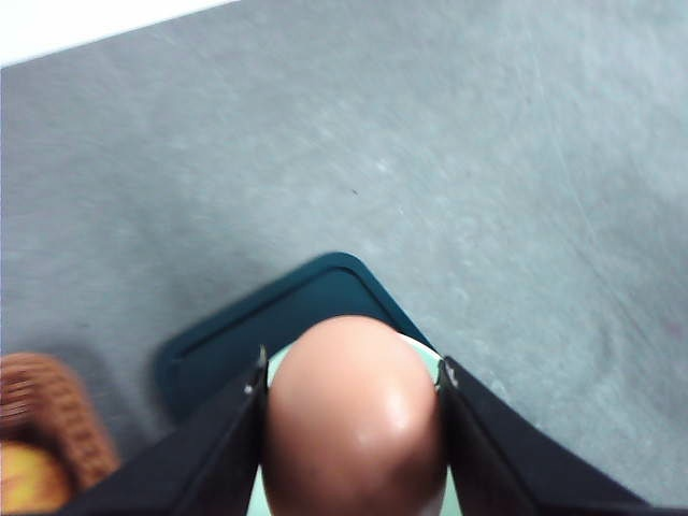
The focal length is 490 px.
- the spot at pixel x=277, y=163 camera range: 43 centimetres.
- the spot at pixel x=516, y=139 camera range: 48 centimetres.
- the spot at pixel x=385, y=489 camera range: 10 centimetres.
- the spot at pixel x=117, y=44 camera range: 49 centimetres.
- the spot at pixel x=287, y=120 camera range: 46 centimetres.
- the spot at pixel x=167, y=349 camera range: 33 centimetres.
- range to the spot at pixel x=171, y=258: 37 centimetres.
